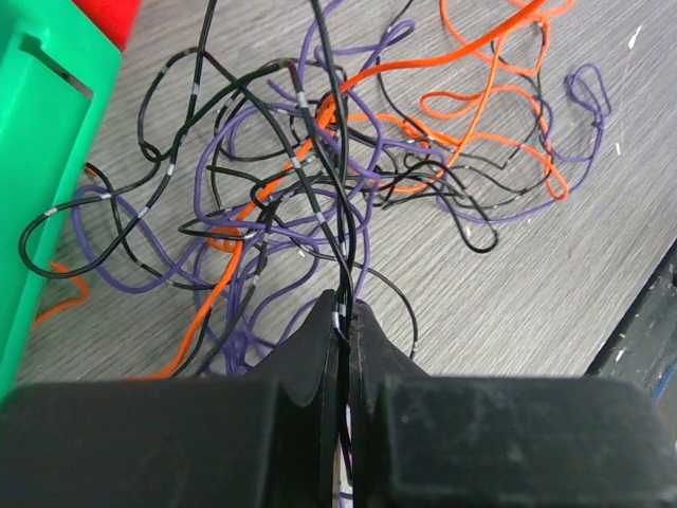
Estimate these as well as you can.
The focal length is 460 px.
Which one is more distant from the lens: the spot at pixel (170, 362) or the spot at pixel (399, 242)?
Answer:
the spot at pixel (399, 242)
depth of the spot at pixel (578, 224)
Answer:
28 cm
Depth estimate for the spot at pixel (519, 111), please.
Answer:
26 cm
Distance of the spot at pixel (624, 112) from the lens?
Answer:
31 cm
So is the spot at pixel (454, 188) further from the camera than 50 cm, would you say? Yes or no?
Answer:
no
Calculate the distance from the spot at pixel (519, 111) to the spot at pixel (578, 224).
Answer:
8 cm
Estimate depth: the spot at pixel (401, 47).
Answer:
22 cm
